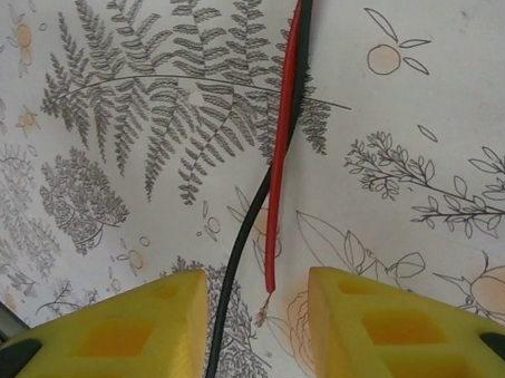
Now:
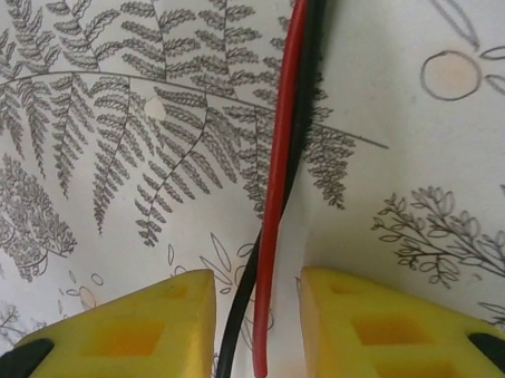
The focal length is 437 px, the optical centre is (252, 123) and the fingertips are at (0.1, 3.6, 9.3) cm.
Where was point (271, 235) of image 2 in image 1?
[277, 183]
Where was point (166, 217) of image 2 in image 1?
[202, 180]
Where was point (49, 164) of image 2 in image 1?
[110, 150]
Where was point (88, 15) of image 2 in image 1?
[148, 34]
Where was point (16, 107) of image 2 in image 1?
[84, 108]
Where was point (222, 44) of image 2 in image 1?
[244, 49]
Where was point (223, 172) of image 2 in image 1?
[244, 139]
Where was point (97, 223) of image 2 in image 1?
[147, 193]
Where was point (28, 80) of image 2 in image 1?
[97, 86]
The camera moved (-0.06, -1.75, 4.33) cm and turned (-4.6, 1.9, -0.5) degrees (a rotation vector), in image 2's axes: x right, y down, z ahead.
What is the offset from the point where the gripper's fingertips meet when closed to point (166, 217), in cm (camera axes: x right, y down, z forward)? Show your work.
In image 1: (202, 180)
Lens distortion: small
With the camera's turn undone = (202, 180) rotated by (4.6, -1.9, 0.5) degrees = (187, 144)
Disparity in y = 144 − 217 = -73 px
Pixels from centre = 144 − 123 = 21 px
Depth = (focal length × move down − pixels from centre × move ahead) ÷ disparity = (437 × (-1.75) − 21 × 4.33) ÷ (-73) = (-764.75 − 90.93) ÷ (-73) = -855.68 ÷ (-73) = 11.7 cm
Right of the camera = (x − centre x) × depth ÷ focal length = (166 − 252) × 11.7 ÷ 437 = -2.3 cm
Down from the camera = (y − centre y) × depth ÷ focal length = (217 − 123) × 11.7 ÷ 437 = 2.5 cm
Offset = (right, down, depth) − fingertips = (-2.3, 2.5, 11.7) − (0.1, 3.6, 9.3) = (-2.4, -1.1, 2.4) cm
Would the fingertips close on that exact spot? no
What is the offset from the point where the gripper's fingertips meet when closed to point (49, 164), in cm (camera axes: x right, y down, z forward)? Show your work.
In image 1: (110, 150)
Lens distortion: small
With the camera's turn undone = (110, 150) rotated by (4.6, -1.9, 0.5) degrees = (94, 114)
Disparity in y = 114 − 164 = -50 px
Pixels from centre = 114 − 123 = -9 px
Depth = (focal length × move down − pixels from centre × move ahead) ÷ disparity = (437 × (-1.75) − (-9) × 4.33) ÷ (-50) = (-764.75 − (-38.97)) ÷ (-50) = -725.78 ÷ (-50) = 14.5 cm
Right of the camera = (x − centre x) × depth ÷ focal length = (49 − 252) × 14.5 ÷ 437 = -6.7 cm
Down from the camera = (y − centre y) × depth ÷ focal length = (164 − 123) × 14.5 ÷ 437 = 1.4 cm
Offset = (right, down, depth) − fingertips = (-6.7, 1.4, 14.5) − (0.1, 3.6, 9.3) = (-6.8, -2.2, 5.2) cm
Would the fingertips close on that exact spot? no
